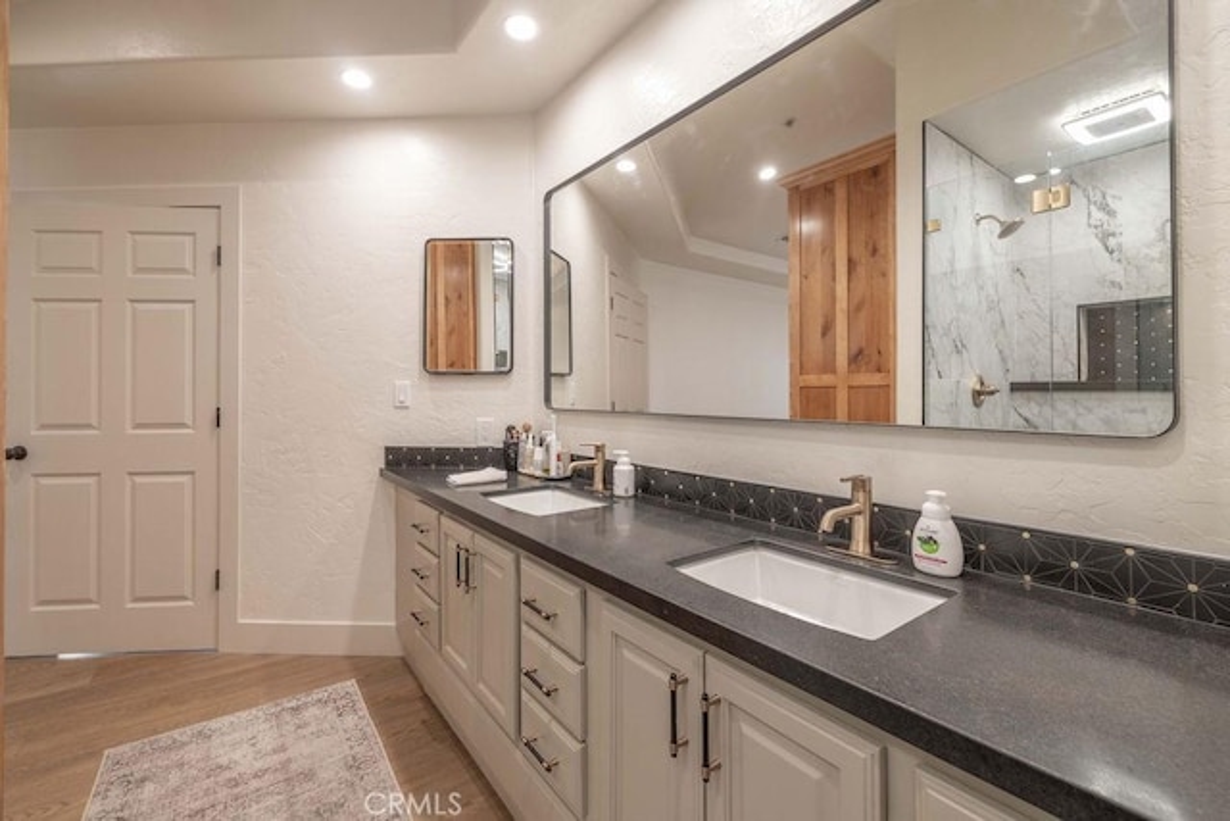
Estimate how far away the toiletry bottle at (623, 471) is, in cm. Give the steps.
Edge pixels: (623, 450), (623, 498)
Real size ~ 16.1 cm
Size in the image = 498 - 450 = 48 px
Focal length ~ 540 px
Distance = focal length * real size / size in the image = 540 * 16.1 / 48 = 181.1 cm
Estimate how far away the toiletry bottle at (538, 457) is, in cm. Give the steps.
Edge pixels: (540, 442), (538, 475)
Real size ~ 13.4 cm
Size in the image = sqrt((540 - 538)**2 + (475 - 442)**2) = 33 px
Distance = focal length * real size / size in the image = 540 * 13.4 / 33 = 219.3 cm
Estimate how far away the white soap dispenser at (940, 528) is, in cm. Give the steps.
Edge pixels: (937, 490), (937, 577)
Real size ~ 16.8 cm
Size in the image = 577 - 490 = 87 px
Distance = focal length * real size / size in the image = 540 * 16.8 / 87 = 104.3 cm
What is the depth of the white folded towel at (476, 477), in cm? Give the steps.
Edge pixels: (446, 481), (507, 473)
Real size ~ 24.0 cm
Size in the image = sqrt((507 - 446)**2 + (481 - 473)**2) = 62 px
Distance = focal length * real size / size in the image = 540 * 24.0 / 62 = 209.0 cm
